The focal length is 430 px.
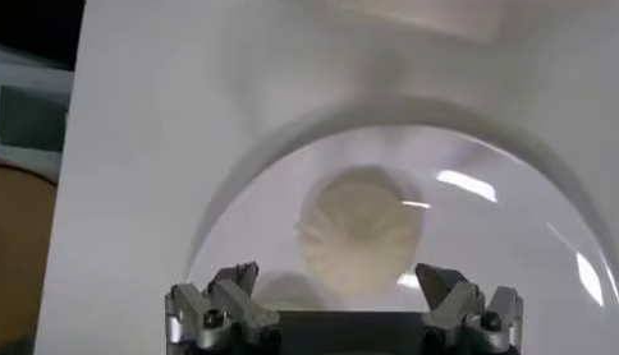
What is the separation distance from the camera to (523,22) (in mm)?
319

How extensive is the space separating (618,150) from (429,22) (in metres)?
0.173

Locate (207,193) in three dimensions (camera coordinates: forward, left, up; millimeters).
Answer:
(331, 79, -12)

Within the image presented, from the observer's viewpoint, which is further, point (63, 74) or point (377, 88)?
point (63, 74)

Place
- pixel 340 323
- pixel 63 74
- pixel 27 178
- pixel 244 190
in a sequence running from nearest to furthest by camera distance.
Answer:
pixel 340 323 → pixel 244 190 → pixel 63 74 → pixel 27 178

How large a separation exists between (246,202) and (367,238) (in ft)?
0.306

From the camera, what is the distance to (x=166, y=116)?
1.095 feet

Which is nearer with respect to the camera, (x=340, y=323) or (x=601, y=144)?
(x=340, y=323)

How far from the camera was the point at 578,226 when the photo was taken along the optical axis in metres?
0.296

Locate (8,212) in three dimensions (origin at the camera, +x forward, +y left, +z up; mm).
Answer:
(1151, 812, -95)

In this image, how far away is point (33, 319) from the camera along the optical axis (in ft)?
3.785

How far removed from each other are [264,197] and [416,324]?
16.6cm

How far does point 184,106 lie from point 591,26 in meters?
0.319

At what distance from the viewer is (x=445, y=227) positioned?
12.36 inches

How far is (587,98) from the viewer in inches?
12.40

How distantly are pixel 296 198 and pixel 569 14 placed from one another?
25.1cm

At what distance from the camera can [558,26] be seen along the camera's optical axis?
1.041 feet

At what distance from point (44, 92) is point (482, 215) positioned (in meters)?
0.897

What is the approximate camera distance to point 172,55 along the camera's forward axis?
335 mm

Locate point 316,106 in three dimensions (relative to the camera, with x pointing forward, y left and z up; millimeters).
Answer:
(327, -6, 55)

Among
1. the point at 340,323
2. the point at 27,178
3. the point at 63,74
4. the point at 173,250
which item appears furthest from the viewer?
the point at 27,178

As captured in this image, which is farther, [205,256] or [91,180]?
[91,180]

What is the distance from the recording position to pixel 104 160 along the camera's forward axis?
336mm
